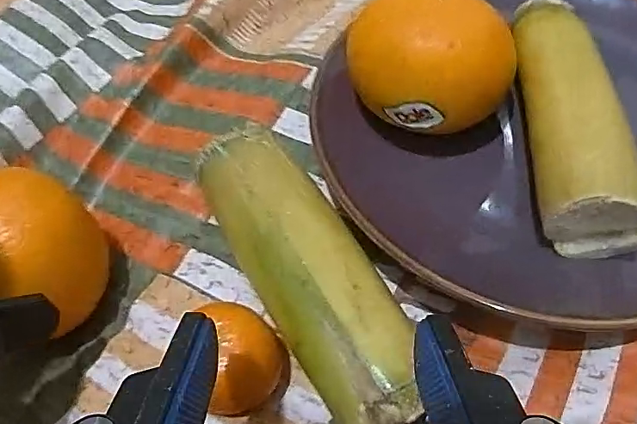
The distance from the camera to the purple plate comes out to 17.6 centimetres.
The green-yellow corn cob at column 324, row 297 is roughly 3.3 centimetres across.
The green-yellow corn cob at column 324, row 297 is at a depth of 14.4 centimetres.
Measured in 3D, the distance from the purple plate at column 448, row 207 to the green-yellow corn cob at column 324, row 297 is 5.9 centimetres.
